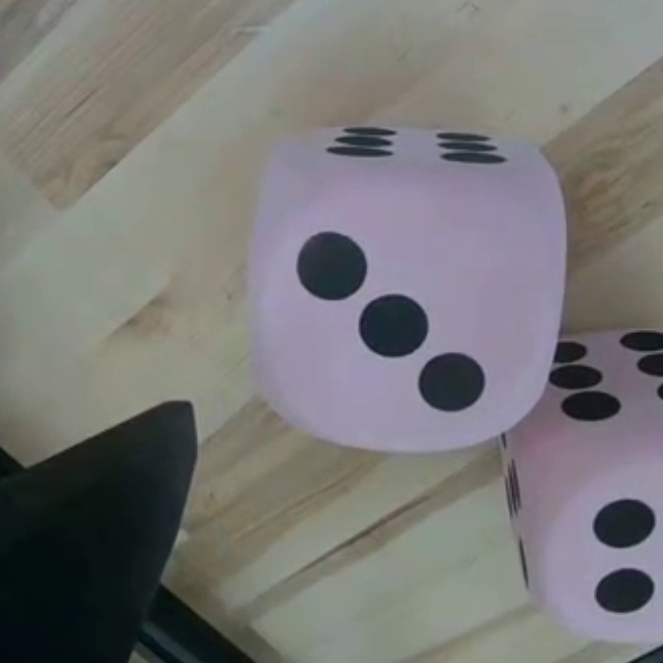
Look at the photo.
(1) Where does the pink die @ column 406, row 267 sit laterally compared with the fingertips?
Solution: 0.5 cm to the left or so.
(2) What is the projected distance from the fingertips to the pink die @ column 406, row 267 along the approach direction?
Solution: The pink die @ column 406, row 267 is 5.5 cm ahead.
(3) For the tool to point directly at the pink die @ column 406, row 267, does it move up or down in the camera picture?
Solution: Nudge it up.
